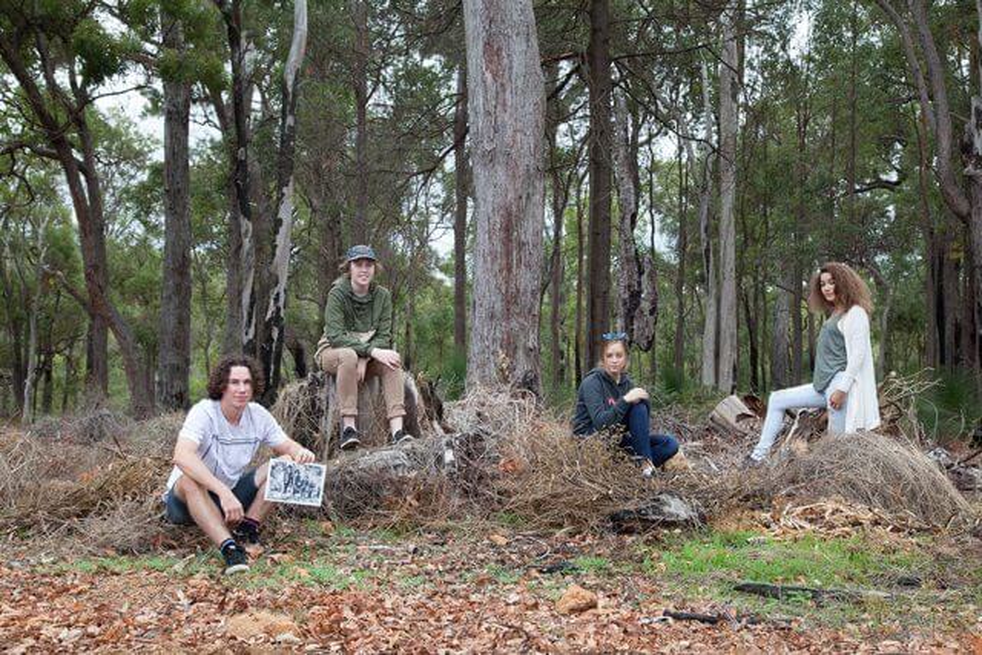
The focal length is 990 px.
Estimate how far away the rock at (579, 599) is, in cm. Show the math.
Endpoints: (555, 603), (598, 602)
Actual size ≈ 18.8 cm
Apparent size = √((598 − 555)² + (603 − 602)²) = 43 px
Distance from the camera = focal length × actual size / apparent size = 990 × 18.8 / 43 = 432.8 cm
